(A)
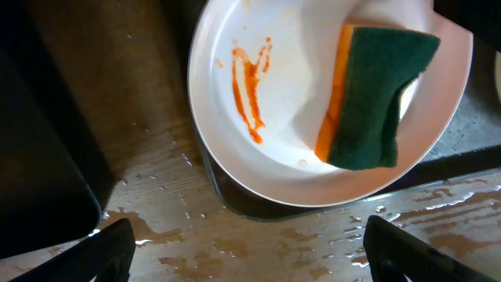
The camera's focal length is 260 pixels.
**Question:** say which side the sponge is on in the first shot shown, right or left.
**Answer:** right

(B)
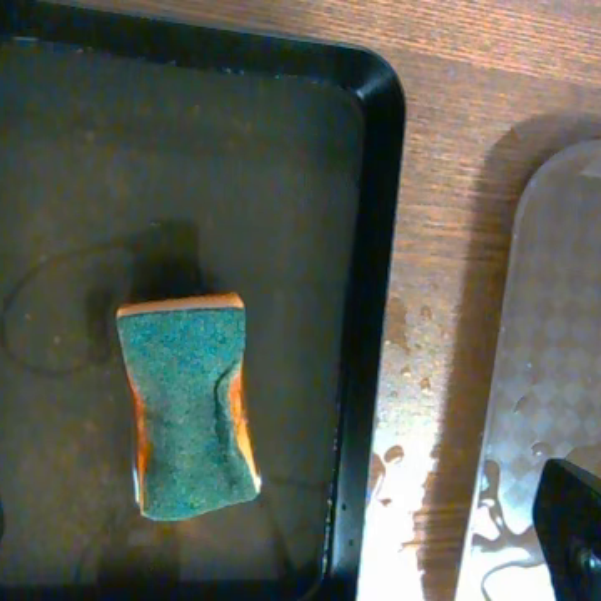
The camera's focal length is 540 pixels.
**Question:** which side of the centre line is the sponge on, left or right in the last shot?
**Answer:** left

